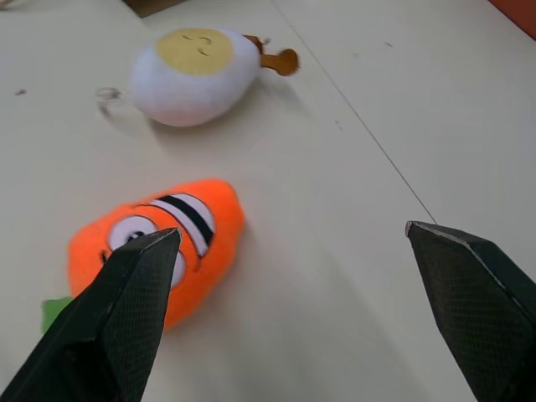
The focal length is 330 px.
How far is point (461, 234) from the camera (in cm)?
8.1
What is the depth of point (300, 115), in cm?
26.1
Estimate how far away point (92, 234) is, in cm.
16.0
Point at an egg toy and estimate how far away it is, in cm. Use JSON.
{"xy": [188, 77], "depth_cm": 20.9}
